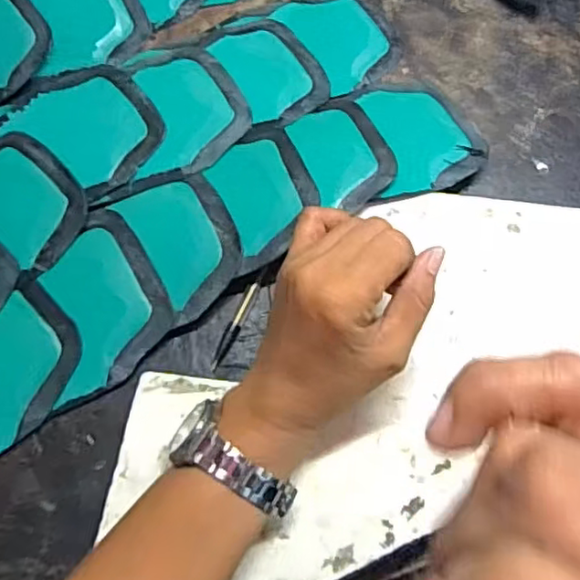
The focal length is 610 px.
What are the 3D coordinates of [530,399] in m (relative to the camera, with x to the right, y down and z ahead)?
(0.054, 0.022, 0.138)

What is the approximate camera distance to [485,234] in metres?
0.38

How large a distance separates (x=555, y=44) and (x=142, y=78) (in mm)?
332

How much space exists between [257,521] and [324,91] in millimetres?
285

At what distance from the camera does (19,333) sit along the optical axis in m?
0.40

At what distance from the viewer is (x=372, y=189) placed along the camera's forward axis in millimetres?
385

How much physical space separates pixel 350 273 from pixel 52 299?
0.21m

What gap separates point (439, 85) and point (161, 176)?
0.22 m

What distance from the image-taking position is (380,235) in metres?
0.30

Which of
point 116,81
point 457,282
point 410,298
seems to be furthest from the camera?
point 116,81

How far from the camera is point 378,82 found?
44.6 centimetres

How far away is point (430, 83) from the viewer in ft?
1.45

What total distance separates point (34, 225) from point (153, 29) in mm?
184

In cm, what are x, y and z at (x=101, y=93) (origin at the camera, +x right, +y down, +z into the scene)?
(-13.5, -14.8, 43.8)

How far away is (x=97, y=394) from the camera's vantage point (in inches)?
15.42

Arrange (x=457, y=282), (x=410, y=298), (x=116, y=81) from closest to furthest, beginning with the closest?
(x=410, y=298)
(x=457, y=282)
(x=116, y=81)

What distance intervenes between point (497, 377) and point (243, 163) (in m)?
0.31

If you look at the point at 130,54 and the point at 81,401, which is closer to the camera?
the point at 81,401

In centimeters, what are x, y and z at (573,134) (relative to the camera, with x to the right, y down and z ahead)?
(21.5, -11.9, 42.3)

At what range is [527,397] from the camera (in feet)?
0.45

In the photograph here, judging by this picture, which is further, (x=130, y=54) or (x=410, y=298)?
(x=130, y=54)

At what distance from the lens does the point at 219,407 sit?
0.33 meters
